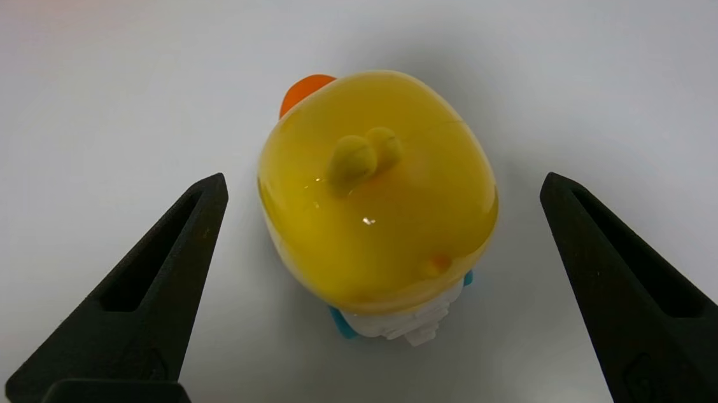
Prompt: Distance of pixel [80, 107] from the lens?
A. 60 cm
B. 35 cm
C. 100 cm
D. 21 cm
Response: D

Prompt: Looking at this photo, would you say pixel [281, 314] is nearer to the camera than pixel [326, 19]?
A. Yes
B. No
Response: A

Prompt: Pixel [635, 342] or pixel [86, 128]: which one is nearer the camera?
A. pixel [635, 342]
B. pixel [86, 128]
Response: A

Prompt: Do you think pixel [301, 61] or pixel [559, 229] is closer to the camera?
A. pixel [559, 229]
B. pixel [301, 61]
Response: A

